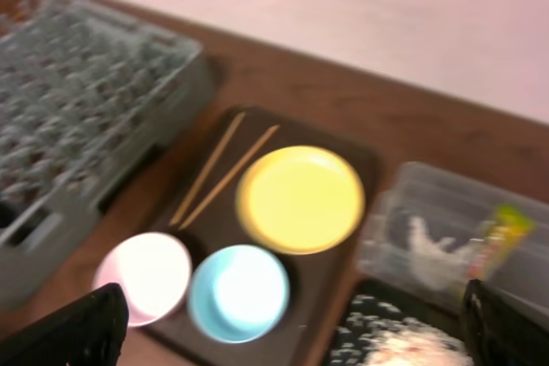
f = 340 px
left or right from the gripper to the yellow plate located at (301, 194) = right
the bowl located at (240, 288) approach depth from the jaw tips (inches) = 12
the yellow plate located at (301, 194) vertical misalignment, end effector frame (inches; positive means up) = -6
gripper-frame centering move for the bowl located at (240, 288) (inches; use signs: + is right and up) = (-3, -10)
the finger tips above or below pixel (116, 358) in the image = above
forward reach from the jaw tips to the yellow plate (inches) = 16
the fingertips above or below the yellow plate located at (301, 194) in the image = below
